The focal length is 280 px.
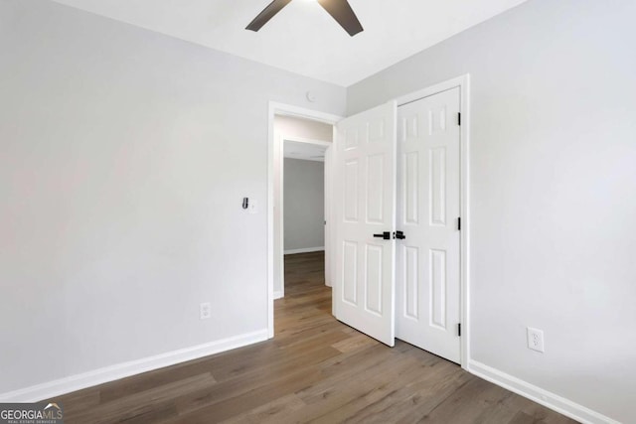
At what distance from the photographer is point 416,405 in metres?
1.73

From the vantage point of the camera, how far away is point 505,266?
6.32ft

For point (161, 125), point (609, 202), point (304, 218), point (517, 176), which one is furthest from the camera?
point (304, 218)

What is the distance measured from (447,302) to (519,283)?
1.75ft

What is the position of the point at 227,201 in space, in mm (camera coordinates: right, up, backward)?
(-799, 96, -2471)

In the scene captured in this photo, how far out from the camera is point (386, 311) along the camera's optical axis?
254cm

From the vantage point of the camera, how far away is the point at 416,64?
2451 millimetres

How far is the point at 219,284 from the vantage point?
2.44 meters

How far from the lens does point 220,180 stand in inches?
95.8

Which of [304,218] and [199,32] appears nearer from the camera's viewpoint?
[199,32]

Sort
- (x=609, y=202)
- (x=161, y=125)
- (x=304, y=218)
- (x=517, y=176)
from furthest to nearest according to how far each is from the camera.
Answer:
(x=304, y=218) > (x=161, y=125) > (x=517, y=176) > (x=609, y=202)

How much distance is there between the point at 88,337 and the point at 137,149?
137cm

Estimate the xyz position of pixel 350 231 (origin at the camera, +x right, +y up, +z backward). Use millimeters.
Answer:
(336, -207, -2928)

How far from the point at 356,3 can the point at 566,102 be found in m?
1.43

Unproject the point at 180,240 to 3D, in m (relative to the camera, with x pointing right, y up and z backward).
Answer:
(-1.11, -0.23, -2.27)

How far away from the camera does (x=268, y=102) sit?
8.76 ft

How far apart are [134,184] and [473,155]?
2.52 metres

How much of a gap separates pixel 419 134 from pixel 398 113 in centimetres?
32

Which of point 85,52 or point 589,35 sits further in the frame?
point 85,52

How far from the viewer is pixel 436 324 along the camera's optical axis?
2299 millimetres

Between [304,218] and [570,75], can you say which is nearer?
[570,75]

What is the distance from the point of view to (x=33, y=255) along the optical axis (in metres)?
1.80

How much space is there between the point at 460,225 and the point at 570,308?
2.57 ft
